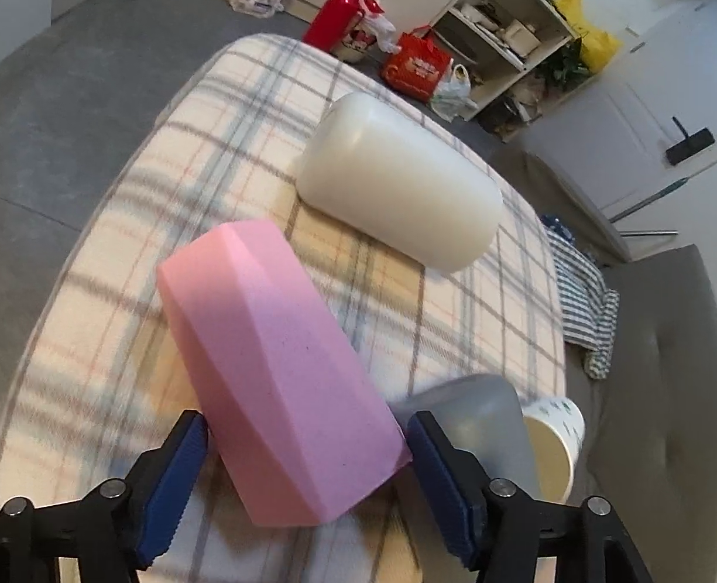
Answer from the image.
**Find how much deeper the spot at pixel <527, 398> is than the spot at pixel <381, 531> in this image. (Unit: m) No need to be exact.**
0.11

**Let me know the depth of the spot at pixel <540, 63>. (Unit: m) No need to be exact.**
1.36

**Which sits closer to the camera, the spot at pixel <585, 282> or the spot at pixel <454, 379>, in this frame?**
spot at pixel <454, 379>

**What's the camera depth reading for the spot at pixel <363, 86>? (Unit: m) No need to be exact.**
0.29

**How far is the spot at pixel <388, 298> from me, looking through this camera? (Unit: m) No need to be exact.**
0.21

**Next, the distance between the spot at pixel <381, 531> and the spot at pixel <540, 63>. (Unit: m) No need to be exact.**
1.97

